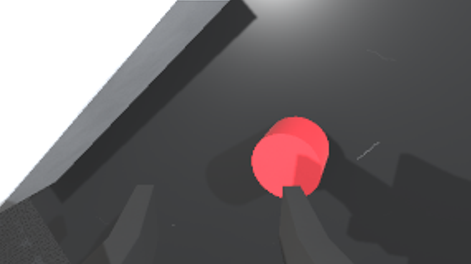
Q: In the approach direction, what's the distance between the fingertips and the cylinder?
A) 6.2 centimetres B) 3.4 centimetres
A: A
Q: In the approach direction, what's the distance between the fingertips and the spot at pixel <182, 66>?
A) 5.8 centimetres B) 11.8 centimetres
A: B
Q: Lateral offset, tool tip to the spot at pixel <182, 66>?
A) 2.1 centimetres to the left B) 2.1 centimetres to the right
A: A
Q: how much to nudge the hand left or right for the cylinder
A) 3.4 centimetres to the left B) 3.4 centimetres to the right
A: B
